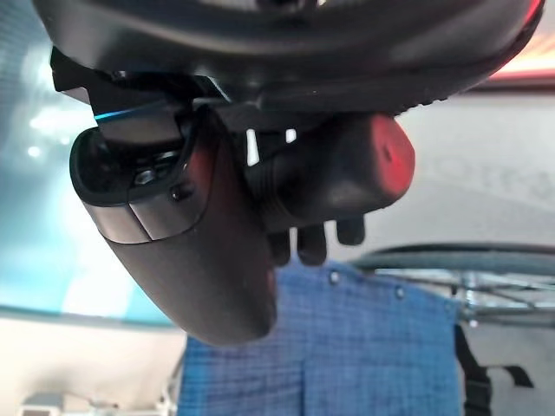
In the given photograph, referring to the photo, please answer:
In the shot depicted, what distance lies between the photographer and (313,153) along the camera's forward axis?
78 mm

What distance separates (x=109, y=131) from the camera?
0.194 ft

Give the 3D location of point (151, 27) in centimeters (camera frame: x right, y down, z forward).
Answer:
(-2.0, -3.0, 4.2)

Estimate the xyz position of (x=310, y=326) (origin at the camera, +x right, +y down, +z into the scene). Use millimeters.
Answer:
(31, 104, 244)

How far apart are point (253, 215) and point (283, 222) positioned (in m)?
0.012

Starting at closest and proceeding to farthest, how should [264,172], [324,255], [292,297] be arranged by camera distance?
1. [264,172]
2. [324,255]
3. [292,297]

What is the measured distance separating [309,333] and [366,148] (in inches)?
8.38

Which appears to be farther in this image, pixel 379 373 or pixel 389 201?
pixel 379 373

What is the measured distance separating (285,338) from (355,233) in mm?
141

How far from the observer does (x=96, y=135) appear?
0.065 meters

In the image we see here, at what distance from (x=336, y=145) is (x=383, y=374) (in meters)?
0.301

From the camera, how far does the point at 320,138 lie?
0.251 ft

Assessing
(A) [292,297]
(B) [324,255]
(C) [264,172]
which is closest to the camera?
(C) [264,172]

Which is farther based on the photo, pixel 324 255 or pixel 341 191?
pixel 324 255

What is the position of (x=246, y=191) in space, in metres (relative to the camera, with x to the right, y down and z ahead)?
(-0.009, -0.007, 0.079)

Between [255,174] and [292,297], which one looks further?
[292,297]

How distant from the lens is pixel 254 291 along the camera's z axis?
8.3 centimetres

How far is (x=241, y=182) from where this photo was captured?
76mm

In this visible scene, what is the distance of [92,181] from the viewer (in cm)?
6.0

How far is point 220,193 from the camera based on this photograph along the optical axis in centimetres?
6.5

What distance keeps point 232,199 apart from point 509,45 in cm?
6.7

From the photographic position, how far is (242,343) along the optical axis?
0.093 meters
